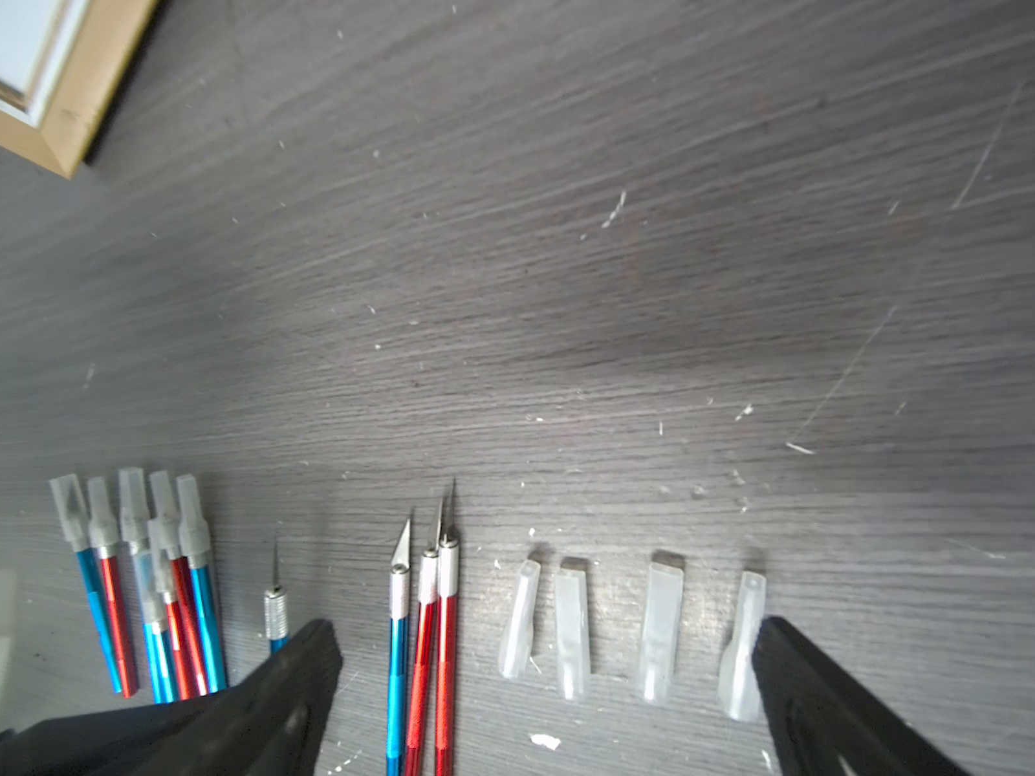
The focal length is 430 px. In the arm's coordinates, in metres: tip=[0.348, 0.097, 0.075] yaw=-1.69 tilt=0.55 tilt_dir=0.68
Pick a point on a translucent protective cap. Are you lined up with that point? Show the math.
Translucent protective cap: at (518, 634)
Where the gripper would land: (632, 530)
Error right in the picture: about -0.043 m
Error up in the picture: about -0.045 m
Picture right, in the arm's axes = (cos(yaw), sin(yaw)) = (cos(-1.69), sin(-1.69)) = (-0.119, -0.993)
Picture up, in the arm's axes = (-sin(yaw), cos(yaw)) = (0.993, -0.119)
Move = error right * picture right + error up * picture up = -0.043 * (-0.119, -0.993) + (-0.045) * (0.993, -0.119) = (-0.040, 0.048) m
New position = tip + move = (0.348, 0.097) + (-0.040, 0.048) = (0.308, 0.145) m
Distance to move = sqrt((-0.040)^2 + 0.048^2) = 0.062 m
Lined up (within 0.02 m)? 0.062 >= 0.02, so no
